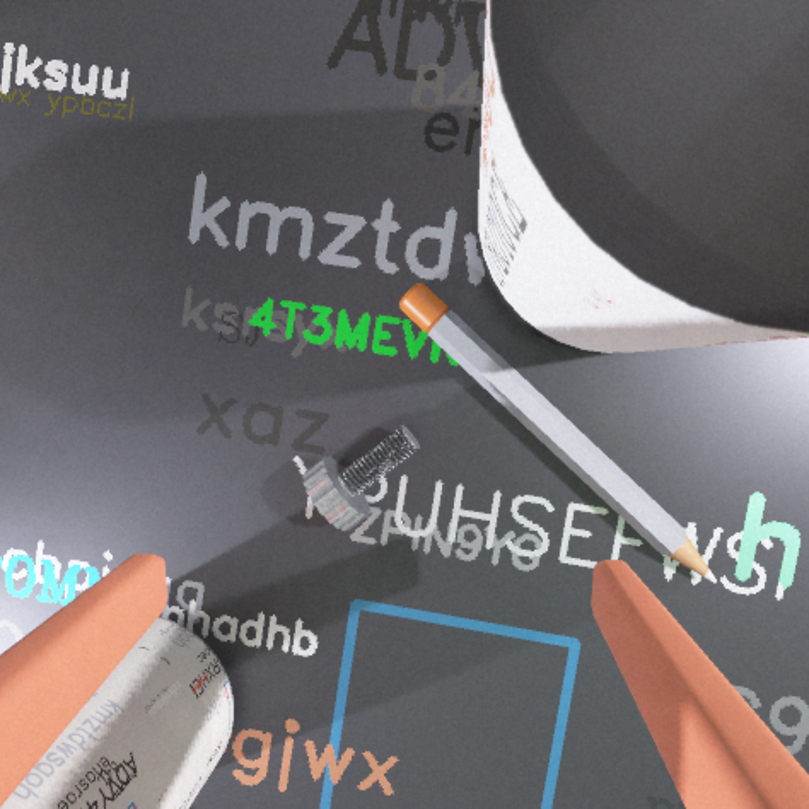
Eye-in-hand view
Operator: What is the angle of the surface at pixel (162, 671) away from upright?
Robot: 0 degrees
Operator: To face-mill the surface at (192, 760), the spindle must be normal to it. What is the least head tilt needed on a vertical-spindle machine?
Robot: 90 degrees
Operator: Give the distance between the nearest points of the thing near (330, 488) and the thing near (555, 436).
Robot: 2 centimetres
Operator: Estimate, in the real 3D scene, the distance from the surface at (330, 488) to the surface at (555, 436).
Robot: 6 centimetres
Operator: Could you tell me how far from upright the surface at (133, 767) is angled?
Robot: 0 degrees
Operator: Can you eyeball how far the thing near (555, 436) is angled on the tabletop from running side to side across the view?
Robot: 43 degrees
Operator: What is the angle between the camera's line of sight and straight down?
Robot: 8 degrees
